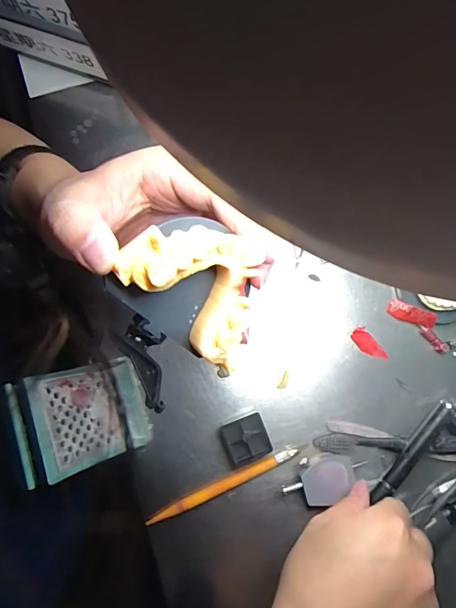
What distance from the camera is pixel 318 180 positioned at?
0.310 feet

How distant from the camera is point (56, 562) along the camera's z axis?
12.65 inches

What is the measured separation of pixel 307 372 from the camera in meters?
0.36

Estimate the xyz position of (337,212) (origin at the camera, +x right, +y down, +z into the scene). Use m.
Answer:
(0.027, -0.022, 0.100)

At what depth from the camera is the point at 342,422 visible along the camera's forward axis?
1.155 feet

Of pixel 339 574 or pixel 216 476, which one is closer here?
pixel 339 574

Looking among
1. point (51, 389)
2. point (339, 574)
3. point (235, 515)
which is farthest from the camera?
point (235, 515)

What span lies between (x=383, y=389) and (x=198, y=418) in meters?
0.16

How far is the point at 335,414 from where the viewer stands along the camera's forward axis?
0.36 metres

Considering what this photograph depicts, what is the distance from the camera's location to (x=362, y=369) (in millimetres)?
364

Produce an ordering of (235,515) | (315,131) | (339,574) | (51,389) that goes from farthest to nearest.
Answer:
(235,515) → (51,389) → (339,574) → (315,131)

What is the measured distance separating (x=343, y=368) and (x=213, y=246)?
0.23m

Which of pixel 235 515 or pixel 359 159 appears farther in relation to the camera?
pixel 235 515

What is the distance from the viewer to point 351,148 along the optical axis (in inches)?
3.38

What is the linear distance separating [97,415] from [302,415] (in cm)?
17.0

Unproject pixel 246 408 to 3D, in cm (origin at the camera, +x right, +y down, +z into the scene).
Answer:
(1.6, 8.9, 35.2)

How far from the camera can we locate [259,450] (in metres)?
0.33

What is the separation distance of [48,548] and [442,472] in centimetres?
32.5

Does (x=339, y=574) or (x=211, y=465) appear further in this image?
(x=211, y=465)

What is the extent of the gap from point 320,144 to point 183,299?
0.13 metres

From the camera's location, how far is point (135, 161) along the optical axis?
0.21 metres

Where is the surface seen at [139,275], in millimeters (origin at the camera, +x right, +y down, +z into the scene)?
(-38, -12, 176)
